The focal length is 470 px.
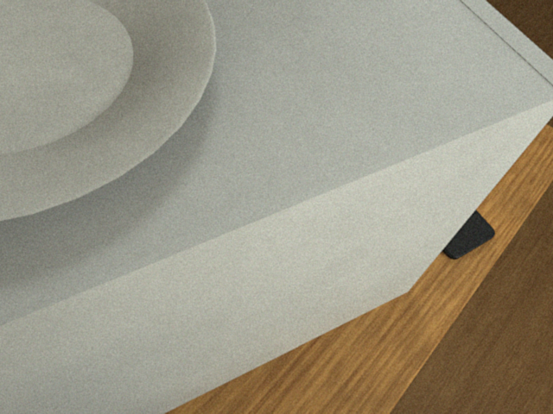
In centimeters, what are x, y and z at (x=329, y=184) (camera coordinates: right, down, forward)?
(2.6, -1.1, 23.3)

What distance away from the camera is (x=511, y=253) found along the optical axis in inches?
62.96

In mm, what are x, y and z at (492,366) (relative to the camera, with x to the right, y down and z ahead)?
(638, 475, 1397)

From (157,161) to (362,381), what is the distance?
1.214 feet

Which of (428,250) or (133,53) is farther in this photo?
(428,250)

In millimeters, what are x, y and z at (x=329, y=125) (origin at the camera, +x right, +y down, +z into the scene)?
(29, -44, 253)

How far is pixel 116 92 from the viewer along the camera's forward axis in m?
0.252

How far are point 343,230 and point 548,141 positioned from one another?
0.550 meters

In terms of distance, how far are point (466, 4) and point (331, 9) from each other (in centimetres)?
9.2

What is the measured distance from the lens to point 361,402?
489 mm

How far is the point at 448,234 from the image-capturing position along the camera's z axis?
41.9 cm

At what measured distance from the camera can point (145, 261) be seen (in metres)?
0.206

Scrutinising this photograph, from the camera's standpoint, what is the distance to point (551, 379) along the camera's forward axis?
1.389m

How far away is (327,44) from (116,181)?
0.152m

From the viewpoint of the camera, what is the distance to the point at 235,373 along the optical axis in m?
0.474

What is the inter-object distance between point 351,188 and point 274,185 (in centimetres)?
4.1

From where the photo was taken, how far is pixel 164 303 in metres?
0.248

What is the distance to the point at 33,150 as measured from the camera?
0.228m

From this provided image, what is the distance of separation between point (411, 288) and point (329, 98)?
1.177 feet
